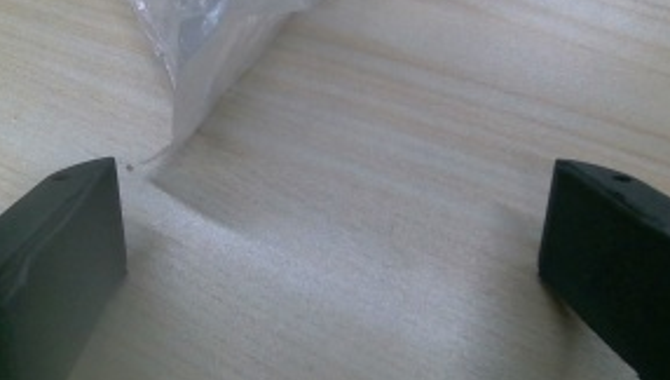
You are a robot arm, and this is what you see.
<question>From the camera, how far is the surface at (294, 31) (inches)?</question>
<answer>Around 5.0 inches</answer>
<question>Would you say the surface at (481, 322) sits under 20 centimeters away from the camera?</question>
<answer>Yes</answer>
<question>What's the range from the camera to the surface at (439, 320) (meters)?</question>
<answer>Around 0.102 meters</answer>
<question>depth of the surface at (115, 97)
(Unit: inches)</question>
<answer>Around 4.6 inches</answer>
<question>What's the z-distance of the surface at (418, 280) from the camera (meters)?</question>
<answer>Around 0.105 meters</answer>
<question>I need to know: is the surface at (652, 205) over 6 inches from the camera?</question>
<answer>No</answer>
